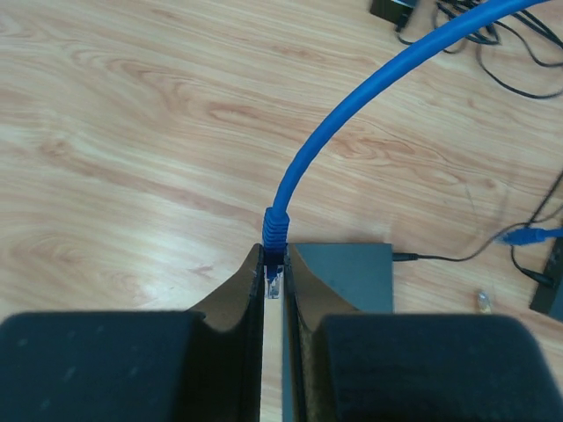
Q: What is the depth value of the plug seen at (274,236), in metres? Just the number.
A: 0.133
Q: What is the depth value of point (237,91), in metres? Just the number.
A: 0.344
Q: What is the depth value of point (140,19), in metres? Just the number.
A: 0.352
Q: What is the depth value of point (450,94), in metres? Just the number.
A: 0.338
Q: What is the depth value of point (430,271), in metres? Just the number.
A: 0.325
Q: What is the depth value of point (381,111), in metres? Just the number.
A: 0.338
